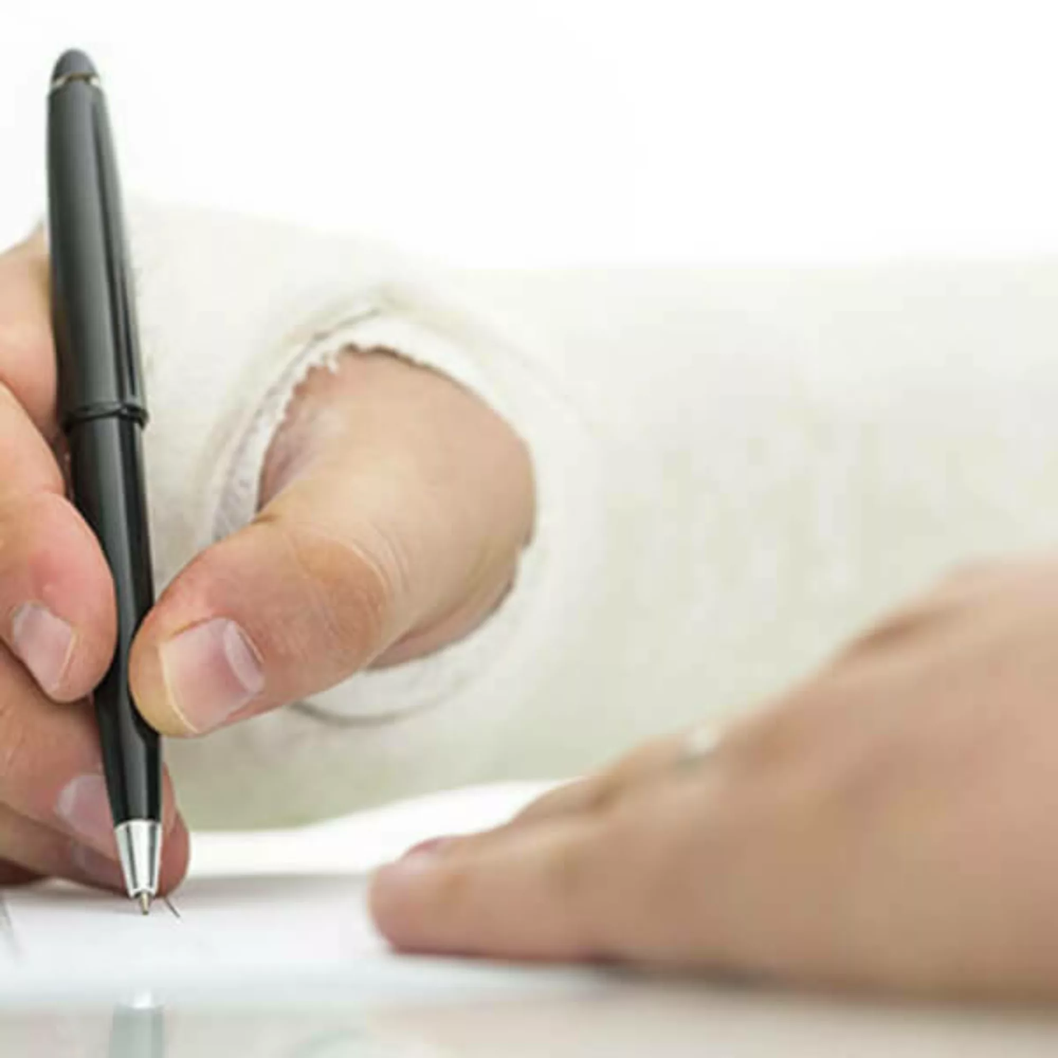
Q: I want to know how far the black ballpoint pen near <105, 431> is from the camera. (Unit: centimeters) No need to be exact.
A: 45
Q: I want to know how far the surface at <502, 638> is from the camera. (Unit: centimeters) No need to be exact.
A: 57
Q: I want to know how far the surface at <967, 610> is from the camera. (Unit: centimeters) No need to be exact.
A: 33
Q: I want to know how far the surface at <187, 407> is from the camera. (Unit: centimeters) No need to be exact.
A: 53
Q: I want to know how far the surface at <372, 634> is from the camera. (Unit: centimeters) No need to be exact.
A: 45
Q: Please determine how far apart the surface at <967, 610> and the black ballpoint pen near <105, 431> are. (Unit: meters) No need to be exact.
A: 0.17
